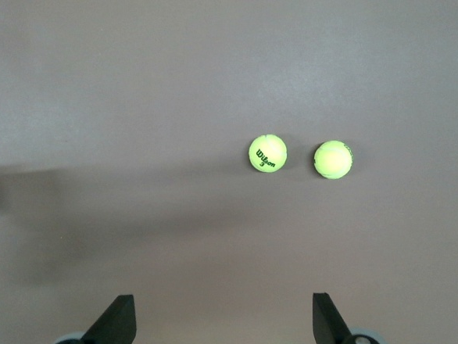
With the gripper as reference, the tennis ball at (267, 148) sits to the right.
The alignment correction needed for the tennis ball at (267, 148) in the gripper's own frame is 54 mm right and 86 mm up.
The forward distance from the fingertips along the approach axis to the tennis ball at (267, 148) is 361 mm.
